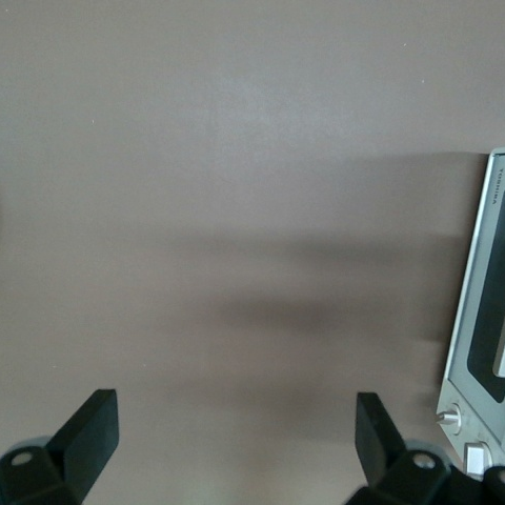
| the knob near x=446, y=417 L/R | right |
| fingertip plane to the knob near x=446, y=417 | 0.316 metres |
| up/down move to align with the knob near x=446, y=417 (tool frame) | 0.189 metres down |
